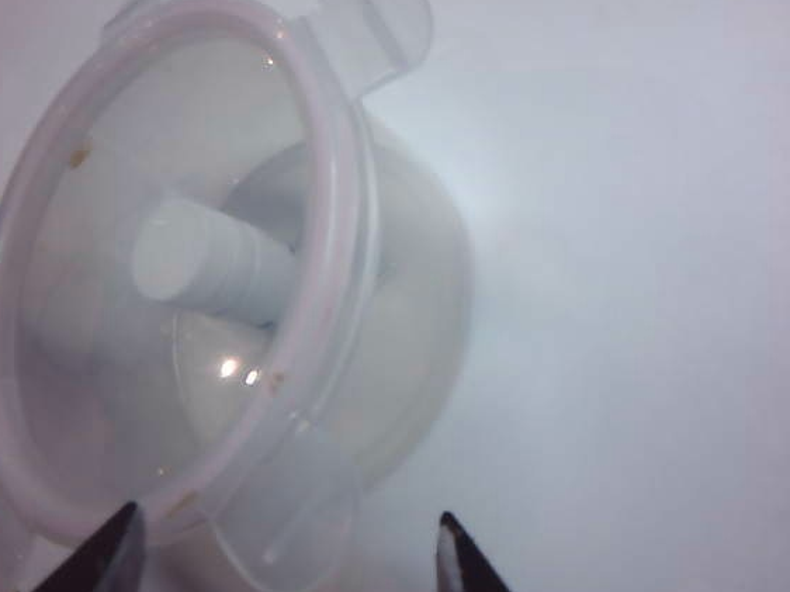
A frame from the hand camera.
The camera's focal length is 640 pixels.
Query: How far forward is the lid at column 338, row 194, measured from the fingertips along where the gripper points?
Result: Estimated 6 centimeters.
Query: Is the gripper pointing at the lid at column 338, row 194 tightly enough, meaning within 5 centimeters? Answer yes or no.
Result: yes
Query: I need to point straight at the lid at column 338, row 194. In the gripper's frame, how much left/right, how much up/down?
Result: It's 1 centimeter to the right and 2 centimeters up.
